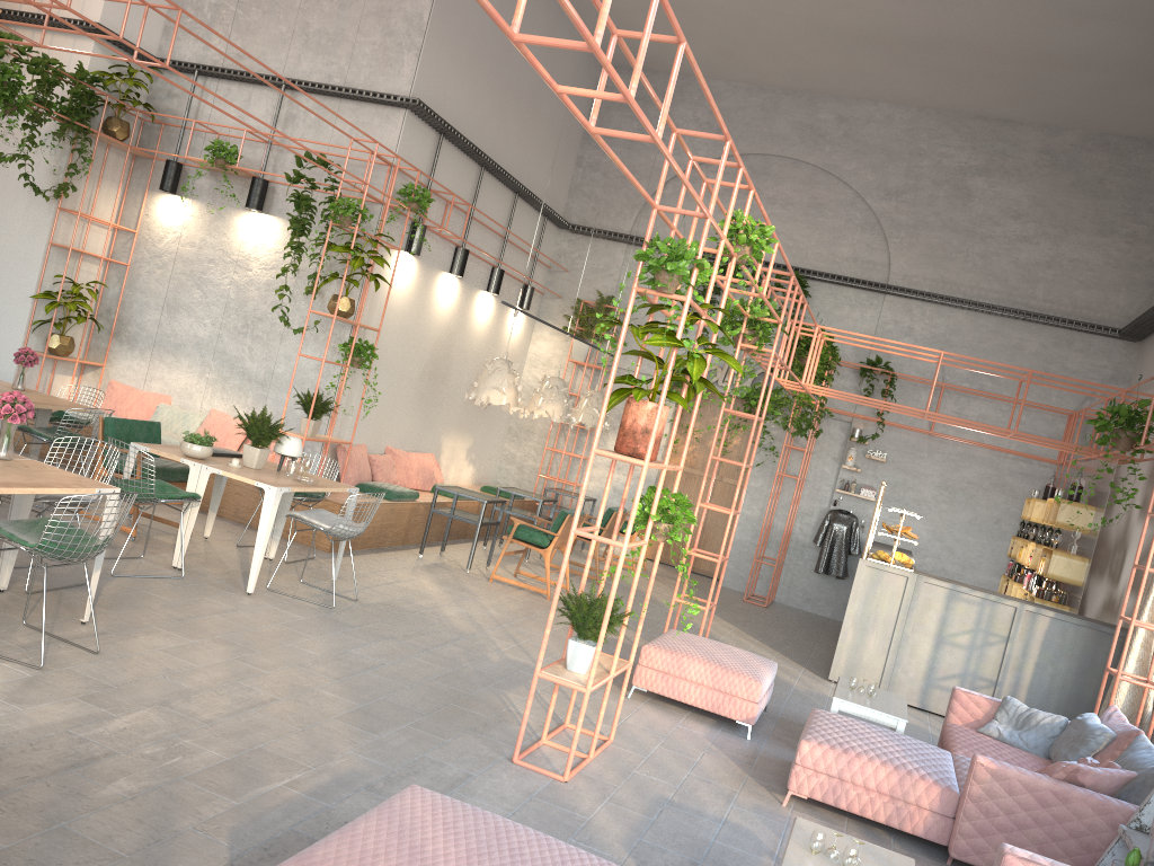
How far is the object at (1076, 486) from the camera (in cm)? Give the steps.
Edge pixels: (1079, 468), (1076, 502)
Physical span ≈ 36.6 cm
Span in pixels = √((1079 - 1076)² + (502 - 468)²) = 34 px
Focal length ≈ 1000 px
Depth = focal length · physical span / span in pixels = 1000 · 36.6 / 34 = 1076.5 cm
